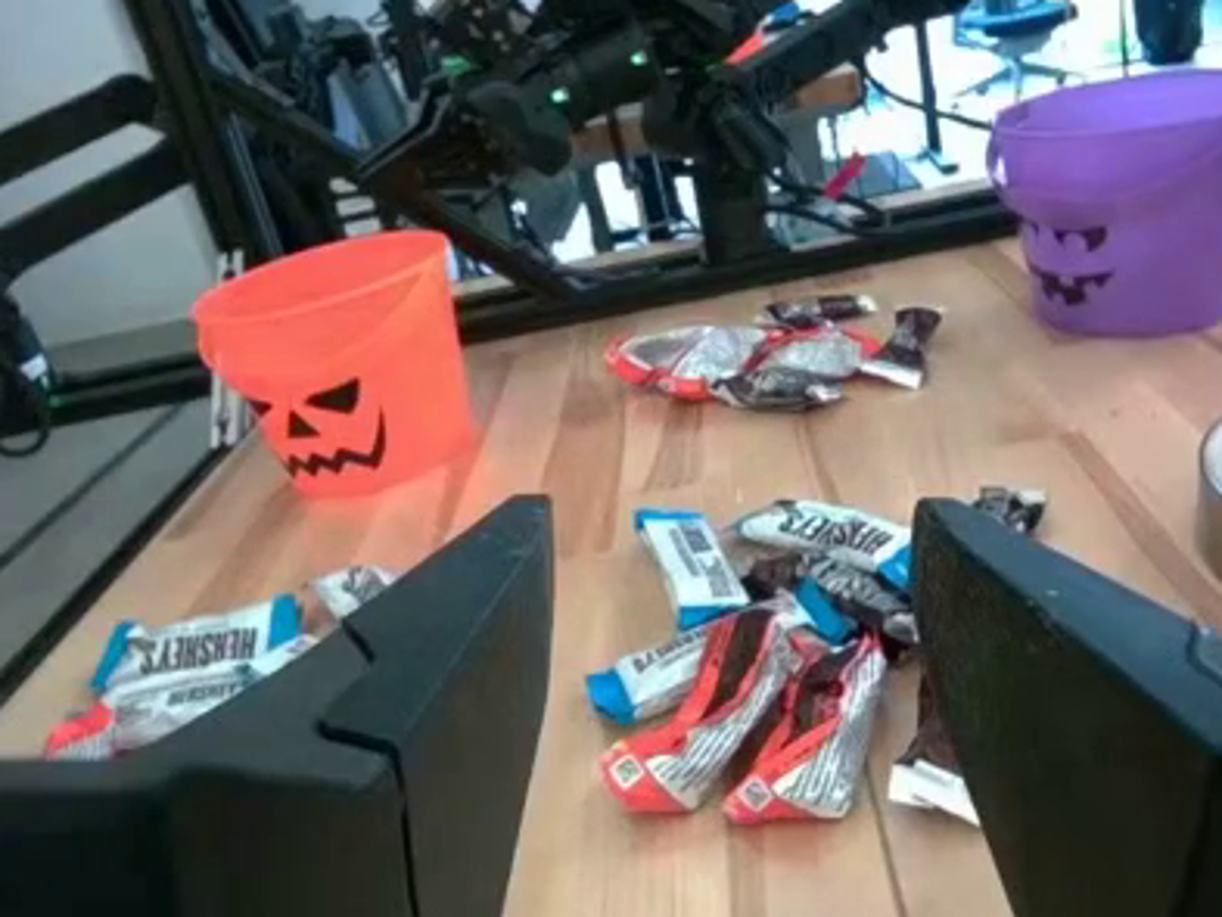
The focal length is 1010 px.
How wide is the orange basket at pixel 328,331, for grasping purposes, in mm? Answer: 120 mm
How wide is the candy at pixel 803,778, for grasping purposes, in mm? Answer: 28 mm
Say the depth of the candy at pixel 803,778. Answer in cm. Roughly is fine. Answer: 29 cm
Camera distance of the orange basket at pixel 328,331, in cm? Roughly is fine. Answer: 52 cm
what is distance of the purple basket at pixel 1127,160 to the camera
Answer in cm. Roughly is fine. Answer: 49 cm
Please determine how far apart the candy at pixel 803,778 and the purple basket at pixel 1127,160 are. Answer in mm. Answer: 353 mm
